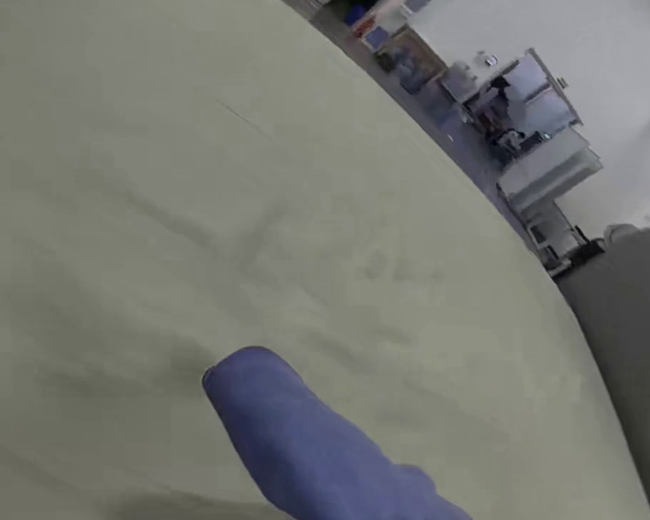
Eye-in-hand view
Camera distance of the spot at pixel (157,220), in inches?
10.3 inches
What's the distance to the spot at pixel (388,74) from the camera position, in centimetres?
599.4 centimetres
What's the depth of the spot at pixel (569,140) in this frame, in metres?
6.142 metres
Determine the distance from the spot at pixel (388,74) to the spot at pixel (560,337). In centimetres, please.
593.3 centimetres
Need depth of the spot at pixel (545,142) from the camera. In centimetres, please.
659.9 centimetres
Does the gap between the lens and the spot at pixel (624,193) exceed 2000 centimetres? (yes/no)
no
